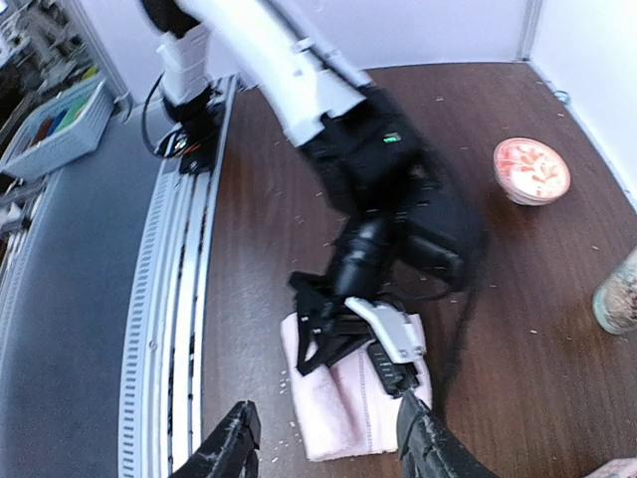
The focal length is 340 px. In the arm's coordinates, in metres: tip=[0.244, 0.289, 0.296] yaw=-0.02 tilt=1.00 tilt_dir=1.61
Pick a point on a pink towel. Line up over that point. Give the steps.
Pink towel: at (345, 412)
Spot straight below the gripper: (355, 429)
Error right in the image ≈ -0.009 m
Error up in the image ≈ 0.019 m
Image right, in the arm's axes = (cos(yaw), sin(yaw)) = (cos(-0.02), sin(-0.02)) = (1.000, -0.020)
Image up, in the arm's axes = (-sin(yaw), cos(yaw)) = (0.020, 1.000)
Move = error right × image right + error up × image up = -0.009 × (1.000, -0.020) + 0.019 × (0.020, 1.000) = (-0.009, 0.019) m
Goal = tip + move = (0.244, 0.289) + (-0.009, 0.019) = (0.235, 0.308) m
Distance to move = √((-0.009)² + 0.019²) = 0.021 m
Lined up before moving (within 0.02 m)? 0.021 ≥ 0.02, so no
